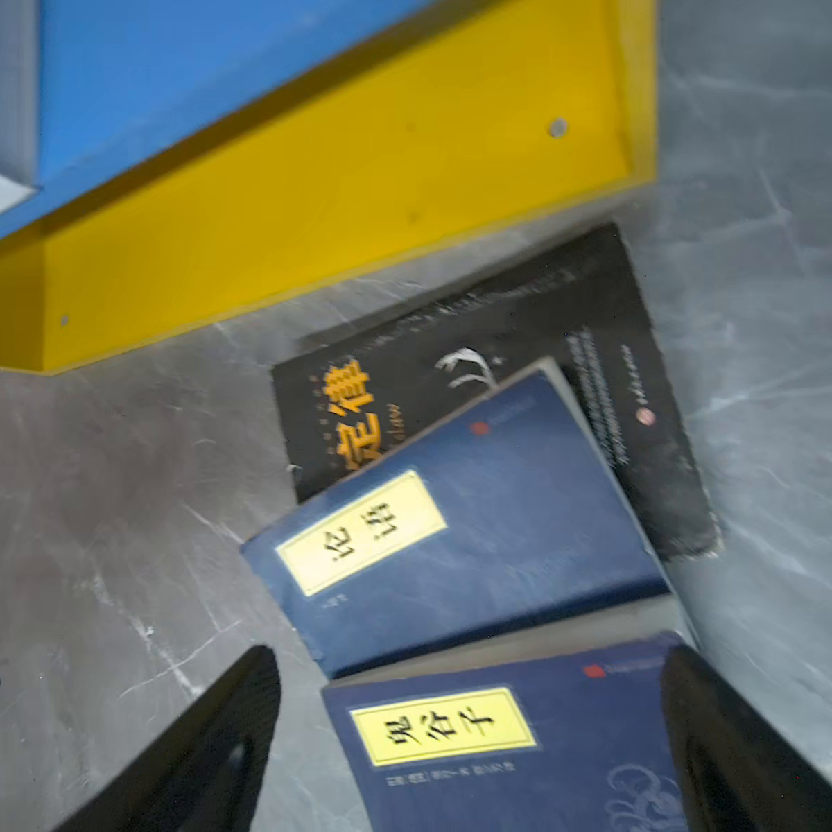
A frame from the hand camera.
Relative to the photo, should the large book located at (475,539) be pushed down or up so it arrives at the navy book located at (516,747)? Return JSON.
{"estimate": "down"}
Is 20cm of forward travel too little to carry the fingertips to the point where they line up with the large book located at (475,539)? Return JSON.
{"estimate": false}
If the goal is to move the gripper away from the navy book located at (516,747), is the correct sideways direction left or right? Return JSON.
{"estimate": "left"}
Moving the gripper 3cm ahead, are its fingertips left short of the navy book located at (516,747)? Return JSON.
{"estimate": true}
